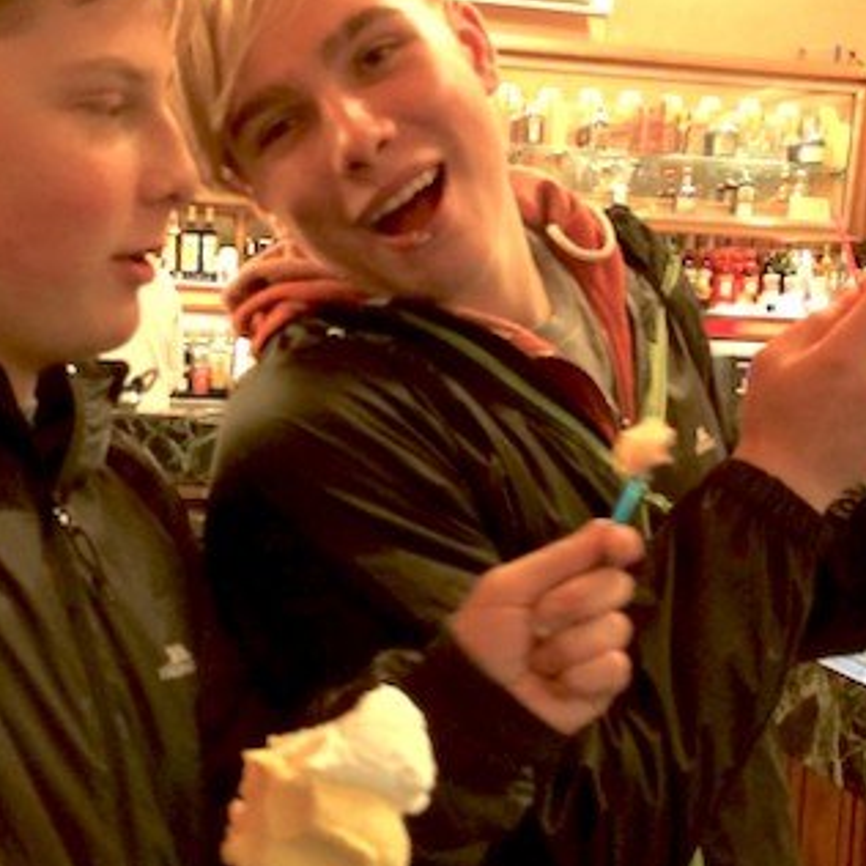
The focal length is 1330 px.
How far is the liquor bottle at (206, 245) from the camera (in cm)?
597.3
